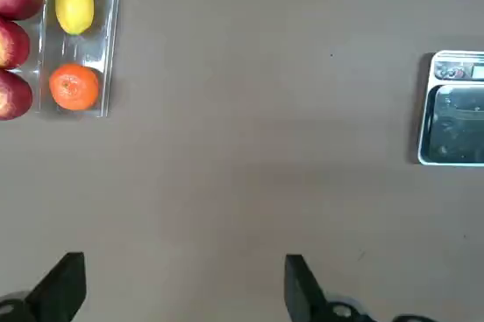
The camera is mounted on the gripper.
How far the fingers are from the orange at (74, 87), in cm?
44.2 cm
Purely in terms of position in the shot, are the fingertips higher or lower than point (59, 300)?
higher
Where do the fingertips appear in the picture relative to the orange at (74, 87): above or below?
below
